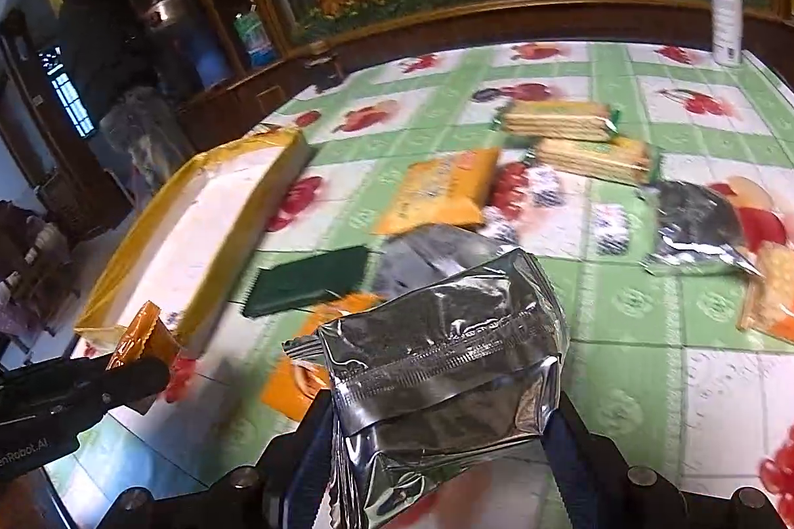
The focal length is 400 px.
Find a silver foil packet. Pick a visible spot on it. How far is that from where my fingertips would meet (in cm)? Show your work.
Where the fingertips would meet: pixel (441, 402), depth ≈ 12.9 cm
Silver foil packet: pixel (445, 375), depth ≈ 10.5 cm
Ahead = object depth - fingertip depth = 10.5 - 12.9 = -2.4 cm
Right of the fingertips ≈ 0.1 cm
Down from the fingertips ≈ -1.4 cm
Distance = sqrt(ahead^2 + right^2 + down^2) = sqrt((-2.4)^2 + 0.1^2 + (-1.4)^2) = 2.8 cm
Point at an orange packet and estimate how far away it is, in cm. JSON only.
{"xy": [296, 381], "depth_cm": 21.2}
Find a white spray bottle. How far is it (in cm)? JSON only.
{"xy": [726, 52], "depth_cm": 39.1}
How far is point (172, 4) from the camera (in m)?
1.002
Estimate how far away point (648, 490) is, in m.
0.066
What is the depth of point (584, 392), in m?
0.181
